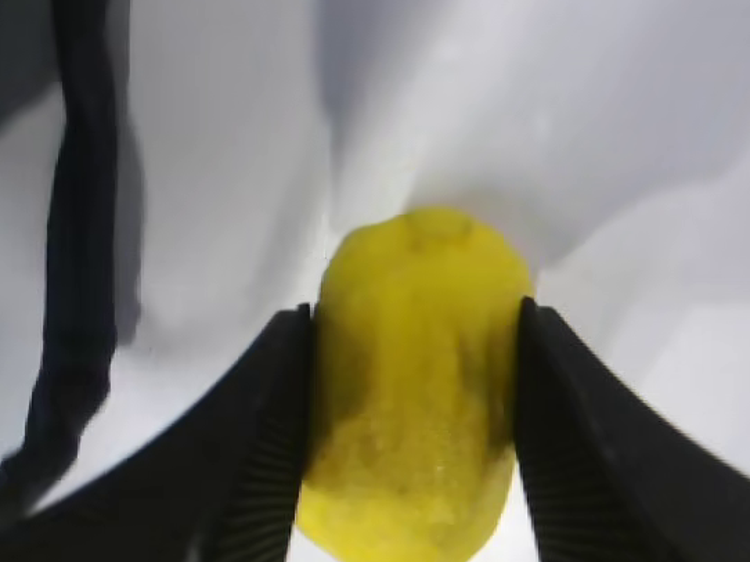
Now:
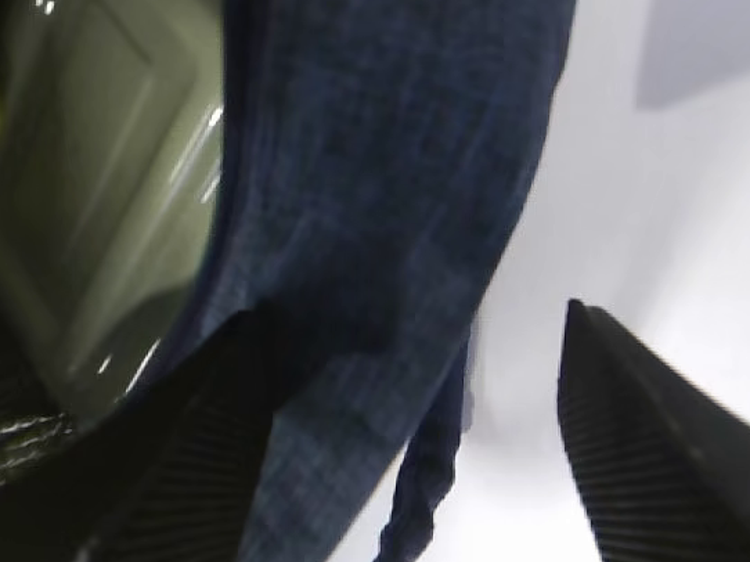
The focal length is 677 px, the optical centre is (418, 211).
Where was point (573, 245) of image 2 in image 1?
[254, 93]
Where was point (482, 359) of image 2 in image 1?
[147, 252]
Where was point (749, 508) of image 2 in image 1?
on the gripper
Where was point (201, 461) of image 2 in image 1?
on the gripper
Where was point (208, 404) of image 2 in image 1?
on the gripper
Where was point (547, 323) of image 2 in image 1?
[226, 198]
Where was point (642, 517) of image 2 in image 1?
on the gripper
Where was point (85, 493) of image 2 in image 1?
on the gripper
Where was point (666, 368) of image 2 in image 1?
on the gripper
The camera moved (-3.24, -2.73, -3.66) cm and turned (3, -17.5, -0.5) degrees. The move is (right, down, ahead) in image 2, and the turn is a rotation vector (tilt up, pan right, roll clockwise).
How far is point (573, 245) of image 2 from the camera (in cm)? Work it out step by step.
Match in image 1: (254, 93)
Lens distortion: small
Without the rotation = (254, 93) rotated by (-3, 17.5, 0.5) degrees = (465, 132)
Disparity in y = 132 - 245 = -113 px
Pixels from centre = 132 - 211 = -79 px
Depth = (focal length * move down - pixels from centre * move ahead) / disparity = (677 * (-2.73) - (-79) * (-3.66)) / (-113) = (-1848.21 - 289.14) / (-113) = -2137.35 / (-113) = 18.9 cm
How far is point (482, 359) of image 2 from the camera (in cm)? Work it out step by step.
Match in image 1: (147, 252)
Lens distortion: small
Without the rotation = (147, 252) rotated by (-3, 17.5, 0.5) degrees = (366, 283)
Disparity in x = 366 - 482 = -116 px
Pixels from centre = 366 - 418 = -52 px
Depth = (focal length * move right - pixels from centre * move ahead) / disparity = (677 * (-3.24) - (-52) * (-3.66)) / (-116) = (-2193.48 - 190.32) / (-116) = -2383.8 / (-116) = 20.6 cm
